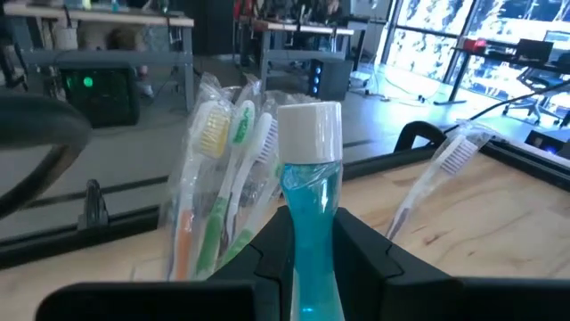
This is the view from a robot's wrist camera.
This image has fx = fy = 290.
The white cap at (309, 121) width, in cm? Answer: 2.1 cm
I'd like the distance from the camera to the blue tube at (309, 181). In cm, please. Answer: 9.1 cm
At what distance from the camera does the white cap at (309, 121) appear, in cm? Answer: 8.8 cm
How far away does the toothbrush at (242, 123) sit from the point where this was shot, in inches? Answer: 6.9 in
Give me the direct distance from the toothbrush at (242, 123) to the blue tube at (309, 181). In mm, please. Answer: 94 mm
